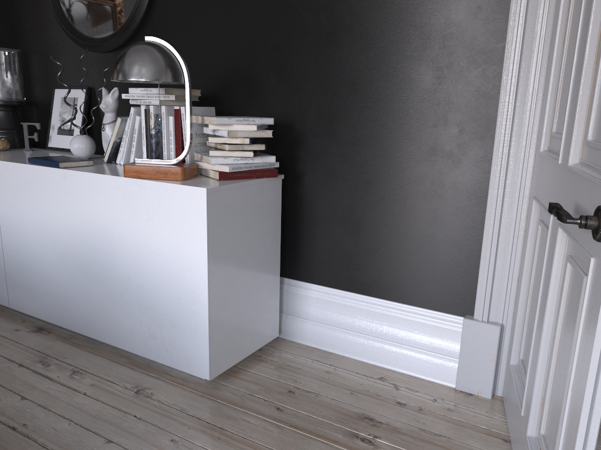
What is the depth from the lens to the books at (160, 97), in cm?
261.8
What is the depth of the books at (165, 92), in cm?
263.5
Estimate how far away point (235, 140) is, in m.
2.407
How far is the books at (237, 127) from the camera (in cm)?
242.9
